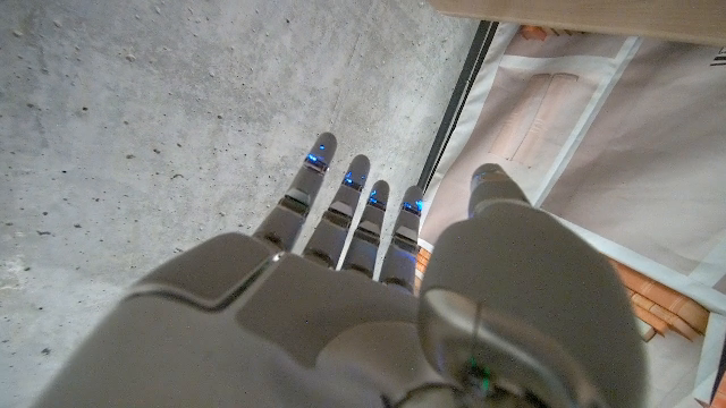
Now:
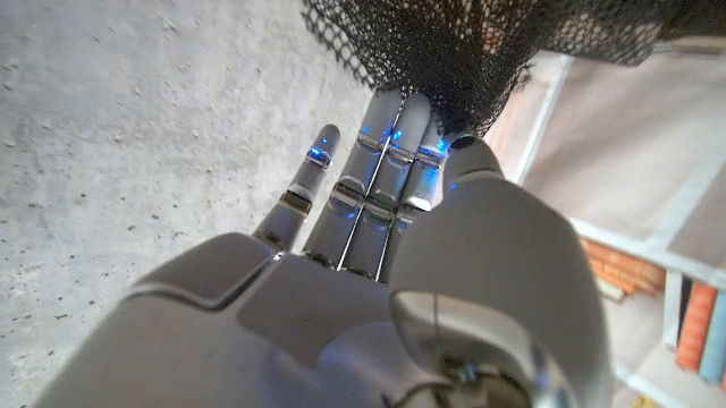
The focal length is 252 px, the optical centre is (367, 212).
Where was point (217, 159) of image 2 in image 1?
[230, 105]
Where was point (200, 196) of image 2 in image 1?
[206, 141]
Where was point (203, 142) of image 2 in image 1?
[218, 83]
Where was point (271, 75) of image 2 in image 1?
[300, 30]
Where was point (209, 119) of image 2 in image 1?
[228, 60]
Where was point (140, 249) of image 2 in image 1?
[135, 182]
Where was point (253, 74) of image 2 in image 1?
[281, 23]
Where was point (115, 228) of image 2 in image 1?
[113, 152]
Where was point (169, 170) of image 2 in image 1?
[178, 104]
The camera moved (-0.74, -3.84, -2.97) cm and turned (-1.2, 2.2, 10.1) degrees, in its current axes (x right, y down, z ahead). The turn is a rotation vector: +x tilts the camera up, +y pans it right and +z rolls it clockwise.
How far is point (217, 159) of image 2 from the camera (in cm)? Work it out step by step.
Match in image 1: (230, 105)
Lens distortion: small, but non-square pixels can throw off triangulation
Depth: about 39.7 cm
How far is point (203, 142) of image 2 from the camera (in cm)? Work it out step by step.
Match in image 1: (218, 83)
Lens distortion: small, but non-square pixels can throw off triangulation
Depth: about 37.5 cm
